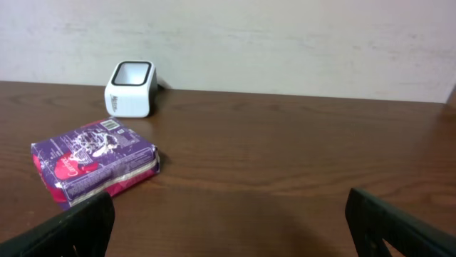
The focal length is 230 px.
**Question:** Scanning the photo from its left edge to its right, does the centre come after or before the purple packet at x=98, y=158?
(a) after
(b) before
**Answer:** (a) after

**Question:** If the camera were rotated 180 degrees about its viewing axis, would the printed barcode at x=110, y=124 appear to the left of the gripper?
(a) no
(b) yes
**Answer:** (a) no

